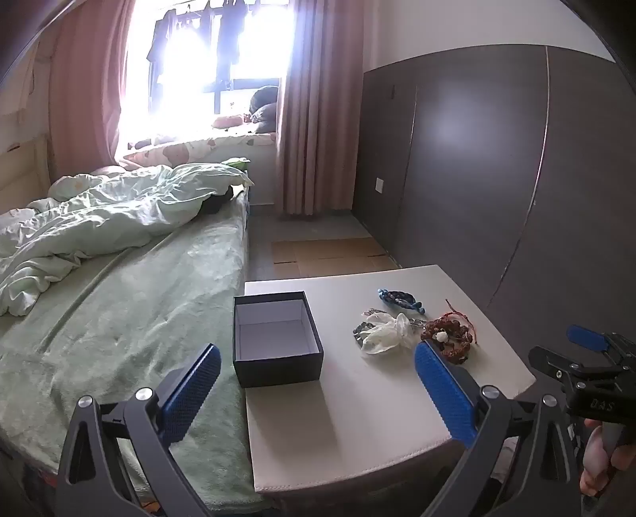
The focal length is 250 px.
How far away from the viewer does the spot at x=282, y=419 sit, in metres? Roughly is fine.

approximately 0.25 m

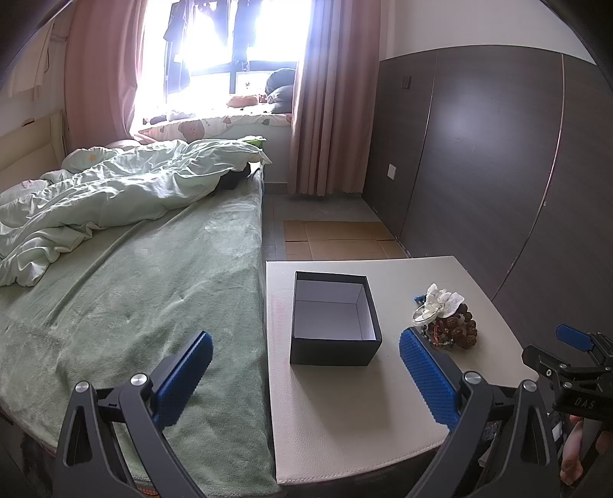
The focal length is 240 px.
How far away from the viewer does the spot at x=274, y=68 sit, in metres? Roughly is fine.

approximately 1.80 m

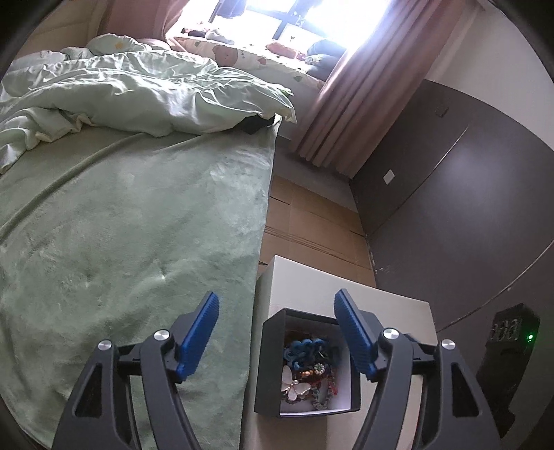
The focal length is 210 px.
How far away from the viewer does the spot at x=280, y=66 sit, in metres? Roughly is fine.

approximately 1.16 m

